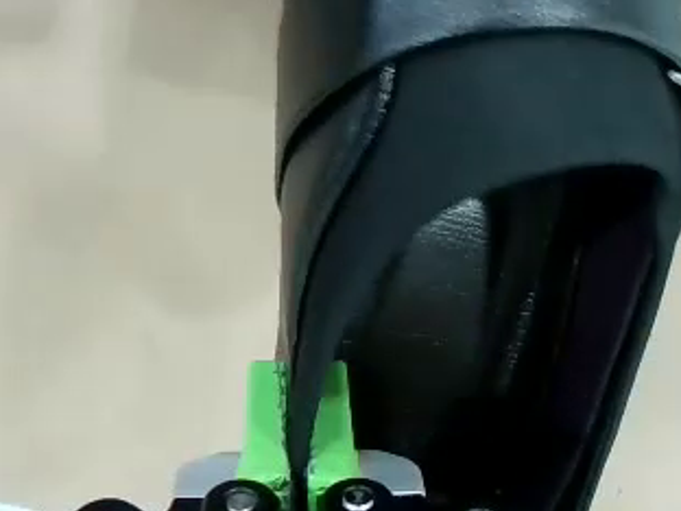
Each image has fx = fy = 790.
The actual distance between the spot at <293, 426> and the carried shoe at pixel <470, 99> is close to 5.6 cm.
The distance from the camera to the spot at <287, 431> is 12.2 cm.
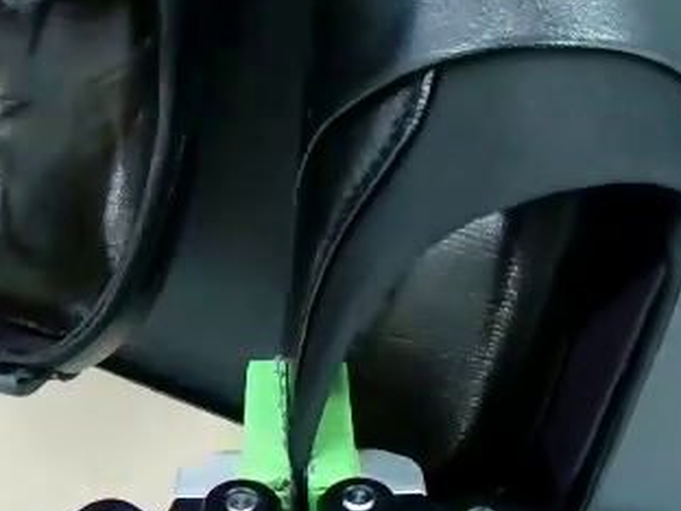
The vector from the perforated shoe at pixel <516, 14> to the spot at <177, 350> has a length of 16.9 cm.
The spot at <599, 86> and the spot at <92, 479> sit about 27.8 cm from each other.
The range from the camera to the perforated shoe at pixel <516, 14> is 10.3 cm.
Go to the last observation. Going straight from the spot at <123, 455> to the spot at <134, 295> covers 16.9 cm.
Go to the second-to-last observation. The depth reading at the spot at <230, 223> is 36.0 cm.
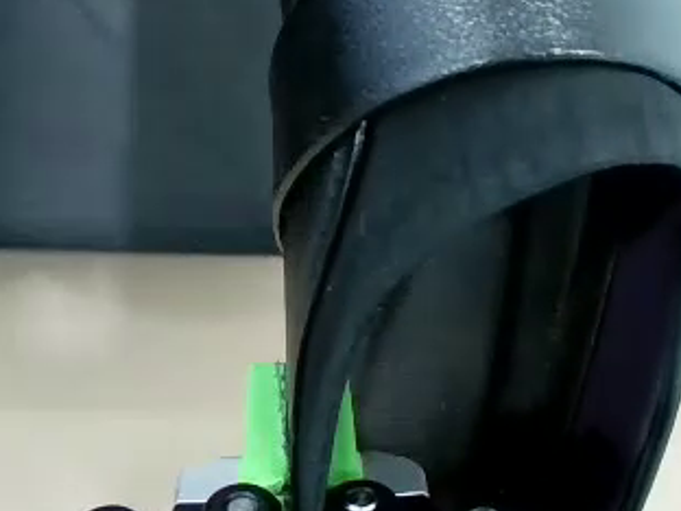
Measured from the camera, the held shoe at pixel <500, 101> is 9.3 cm away.
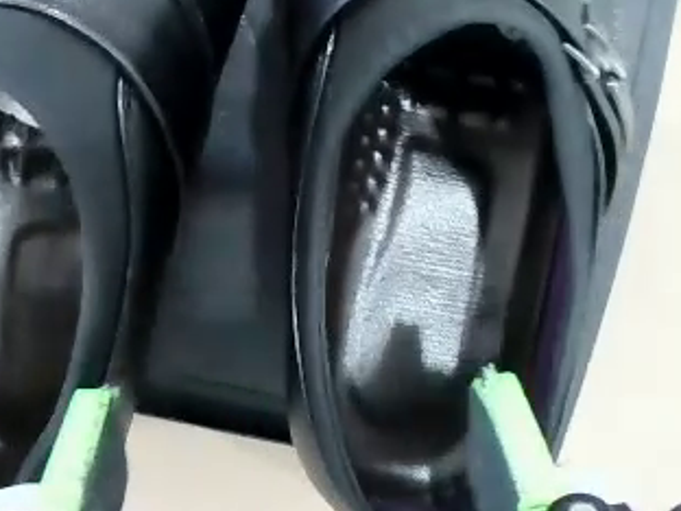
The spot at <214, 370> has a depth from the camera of 24.0 cm.
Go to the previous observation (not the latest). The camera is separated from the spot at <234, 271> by 33.4 cm.
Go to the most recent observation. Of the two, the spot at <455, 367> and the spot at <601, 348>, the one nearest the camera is the spot at <455, 367>.
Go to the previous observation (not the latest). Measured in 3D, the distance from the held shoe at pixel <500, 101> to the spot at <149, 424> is 26.4 cm.
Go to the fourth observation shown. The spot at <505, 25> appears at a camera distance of 13.4 cm.
